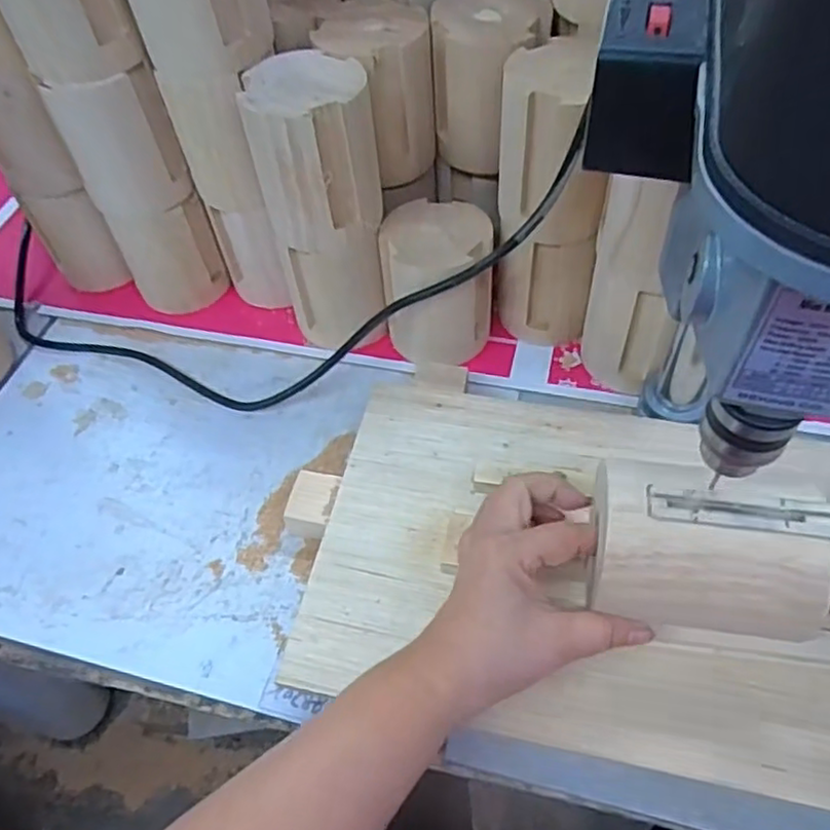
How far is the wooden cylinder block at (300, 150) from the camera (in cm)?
45.1
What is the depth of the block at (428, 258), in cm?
51.8
